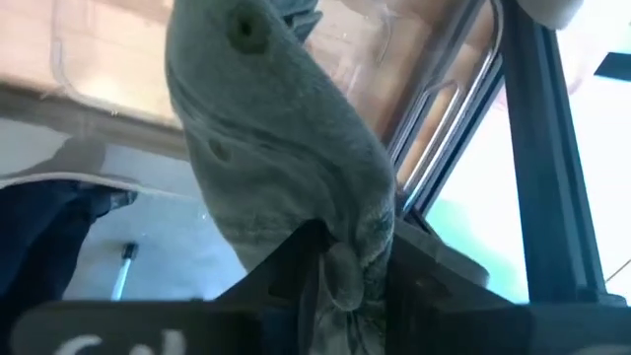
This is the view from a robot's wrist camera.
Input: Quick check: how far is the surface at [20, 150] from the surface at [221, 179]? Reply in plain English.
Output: 8.9 in
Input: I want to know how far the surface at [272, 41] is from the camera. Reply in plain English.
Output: 4.0 in, roughly.
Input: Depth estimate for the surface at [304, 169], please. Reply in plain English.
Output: Estimated at 4.0 in.
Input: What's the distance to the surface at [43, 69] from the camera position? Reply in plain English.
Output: Roughly 8.8 in.
